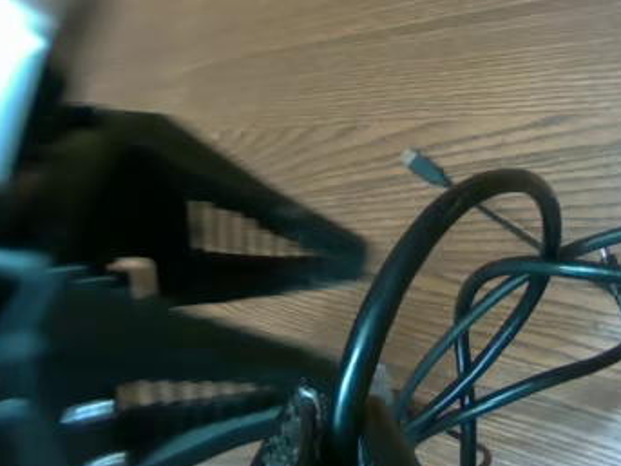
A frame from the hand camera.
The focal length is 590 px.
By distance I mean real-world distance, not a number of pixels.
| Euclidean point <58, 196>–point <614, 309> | 0.327 metres |
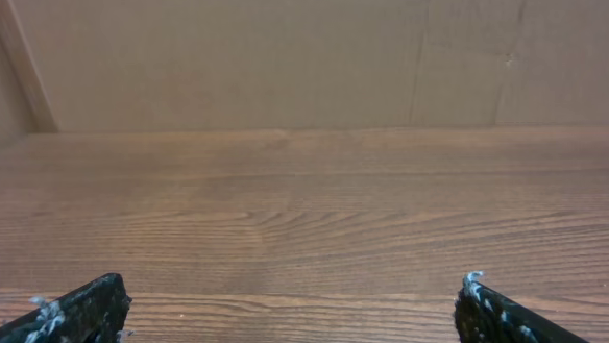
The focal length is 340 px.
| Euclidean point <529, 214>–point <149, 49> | 0.605 metres |
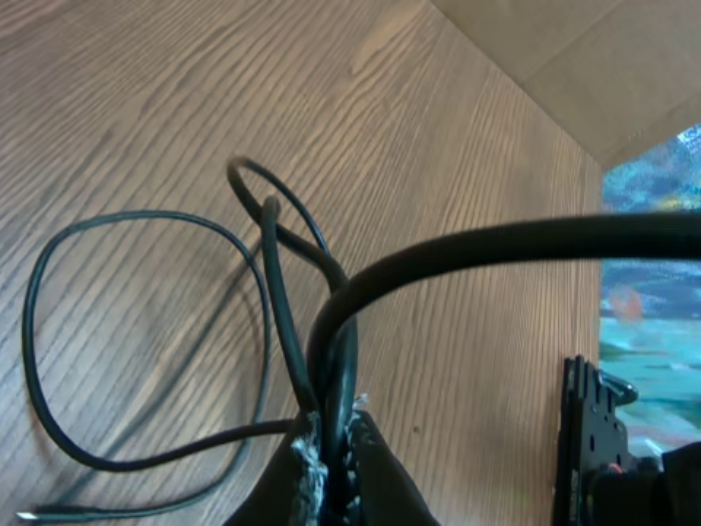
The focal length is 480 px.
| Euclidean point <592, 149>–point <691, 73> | 0.160 metres |
